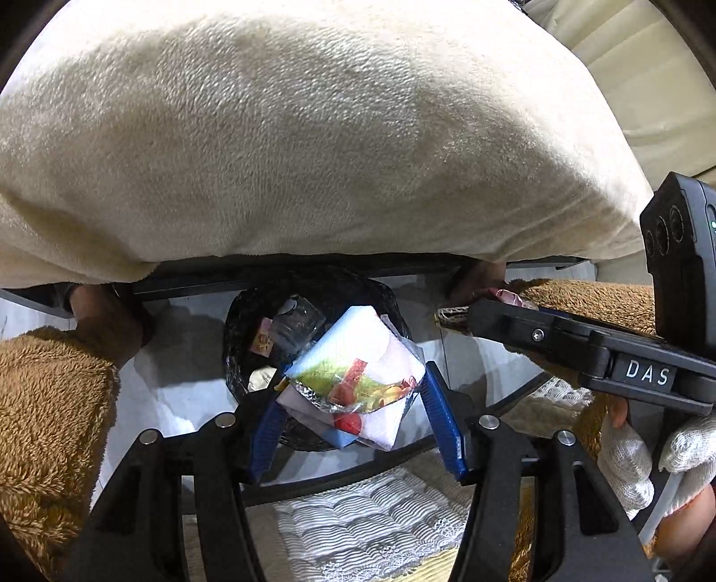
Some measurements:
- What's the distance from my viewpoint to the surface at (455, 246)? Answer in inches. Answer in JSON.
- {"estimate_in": 8.3}
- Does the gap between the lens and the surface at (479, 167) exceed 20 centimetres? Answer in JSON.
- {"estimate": false}
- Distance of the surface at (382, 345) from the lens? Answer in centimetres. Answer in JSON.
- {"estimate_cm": 9.7}
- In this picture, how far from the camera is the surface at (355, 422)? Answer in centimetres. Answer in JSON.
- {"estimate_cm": 9.1}
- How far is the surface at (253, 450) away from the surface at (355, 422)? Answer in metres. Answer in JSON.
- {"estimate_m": 0.038}
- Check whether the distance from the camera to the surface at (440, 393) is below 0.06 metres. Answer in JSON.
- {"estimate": false}
